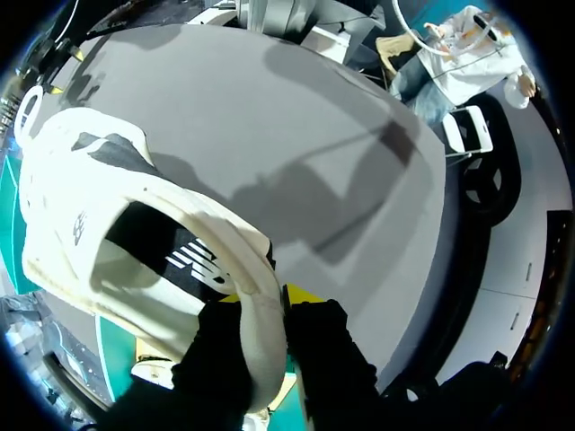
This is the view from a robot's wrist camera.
Measured from the camera, the spot at pixel (x=272, y=70) is 33.1 centimetres away.
Measured from the camera, the spot at pixel (x=414, y=129) is 40.2 centimetres away.
Measured from the camera, the spot at pixel (x=184, y=74) is 29.4 centimetres away.
Measured from the camera, the spot at pixel (x=394, y=149) is 37.8 centimetres away.
Measured from the camera, the spot at pixel (x=397, y=160) is 37.8 centimetres away.
Measured from the camera, the spot at pixel (x=253, y=122) is 31.8 centimetres away.
The depth of the spot at pixel (x=367, y=156) is 35.9 centimetres.
The straight-line distance between the spot at pixel (x=184, y=74) and the spot at pixel (x=367, y=156) is 44.0 centimetres.
